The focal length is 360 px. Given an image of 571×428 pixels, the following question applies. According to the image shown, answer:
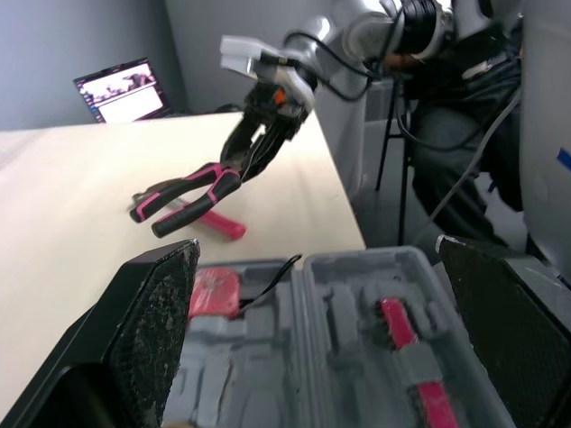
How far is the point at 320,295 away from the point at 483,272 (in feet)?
0.804

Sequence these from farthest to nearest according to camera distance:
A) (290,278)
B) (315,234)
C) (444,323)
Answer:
(315,234), (290,278), (444,323)

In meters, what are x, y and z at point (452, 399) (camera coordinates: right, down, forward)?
(0.110, 0.122, 0.229)

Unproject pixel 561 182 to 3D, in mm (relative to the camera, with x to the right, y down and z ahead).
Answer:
(162, -19, 205)

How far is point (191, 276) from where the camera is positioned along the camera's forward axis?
0.100m

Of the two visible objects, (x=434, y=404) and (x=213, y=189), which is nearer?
(x=434, y=404)

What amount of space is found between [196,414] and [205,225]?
22.6cm

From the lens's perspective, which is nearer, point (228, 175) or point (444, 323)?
point (444, 323)

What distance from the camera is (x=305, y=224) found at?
0.417 m

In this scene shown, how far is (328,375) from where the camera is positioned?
25.3 centimetres

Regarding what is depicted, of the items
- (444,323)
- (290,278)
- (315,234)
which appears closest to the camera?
(444,323)

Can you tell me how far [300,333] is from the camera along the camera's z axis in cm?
28.2

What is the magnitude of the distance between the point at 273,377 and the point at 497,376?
0.670ft

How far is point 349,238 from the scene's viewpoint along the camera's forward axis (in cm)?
39.1

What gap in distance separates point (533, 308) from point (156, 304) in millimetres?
72

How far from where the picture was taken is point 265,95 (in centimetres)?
34.5

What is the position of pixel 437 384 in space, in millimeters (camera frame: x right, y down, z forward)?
(102, 114, 235)

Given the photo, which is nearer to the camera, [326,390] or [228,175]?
[326,390]

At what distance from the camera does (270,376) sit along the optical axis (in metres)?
0.256

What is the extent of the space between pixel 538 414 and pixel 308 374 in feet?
0.687

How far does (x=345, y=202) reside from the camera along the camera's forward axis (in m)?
0.450

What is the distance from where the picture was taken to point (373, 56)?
0.369 m

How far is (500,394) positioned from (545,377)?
1.7cm
